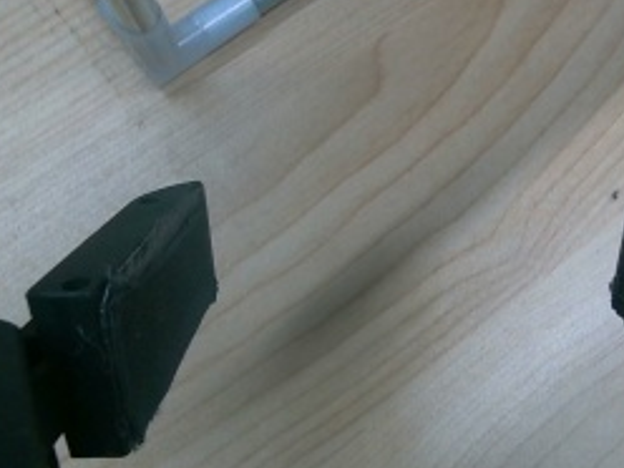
The counter at <413, 117> — depth, in inches?
=> ~6.2 inches.
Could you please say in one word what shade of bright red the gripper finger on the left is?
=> Black.
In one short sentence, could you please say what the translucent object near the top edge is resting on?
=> It is resting on the wooden surface.
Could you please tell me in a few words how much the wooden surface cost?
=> Can't tell from the photo.
Pixel <257, 227> to the counter at <413, 117>, how far, in inches?
=> ~2.2 inches.
